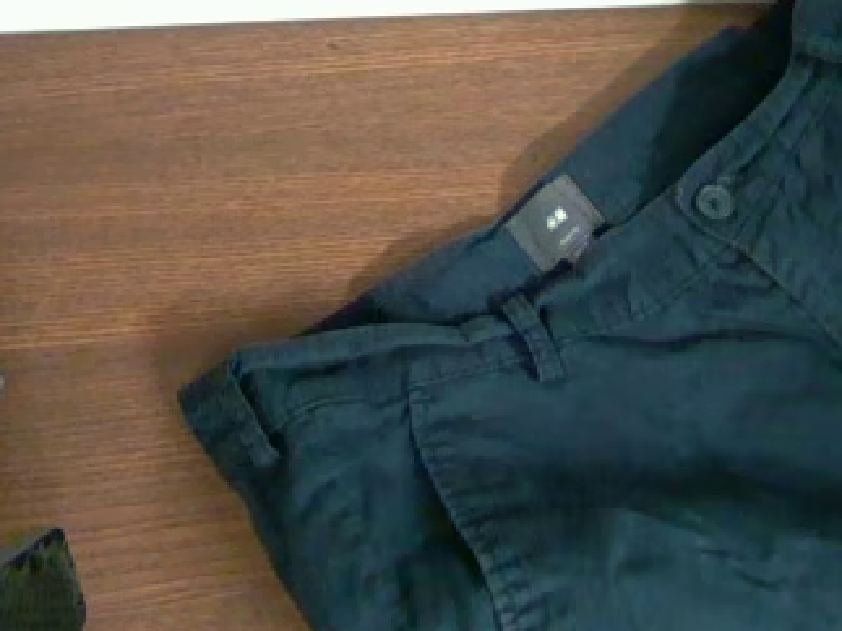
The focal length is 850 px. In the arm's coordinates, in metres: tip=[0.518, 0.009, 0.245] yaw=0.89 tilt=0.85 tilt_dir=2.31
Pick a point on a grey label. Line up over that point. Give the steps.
Grey label: at (553, 225)
Spot straight below the gripper: (381, 592)
Gap right in the image ~ 0.072 m
Gap up in the image ~ 0.162 m
Image right, in the arm's axes = (cos(yaw), sin(yaw)) = (cos(0.89), sin(0.89)) = (0.629, 0.777)
Image up, in the arm's axes = (-sin(yaw), cos(yaw)) = (-0.777, 0.629)
Move = gap right * image right + gap up * image up = 0.072 * (0.629, 0.777) + 0.162 * (-0.777, 0.629) = (-0.081, 0.158) m
New position = tip + move = (0.518, 0.009) + (-0.081, 0.158) = (0.437, 0.167) m
Length of the move = sqrt((-0.081)**2 + 0.158**2) = 0.178 m
Lined up to begin with (within 0.02 m)? 0.178 >= 0.02, so no
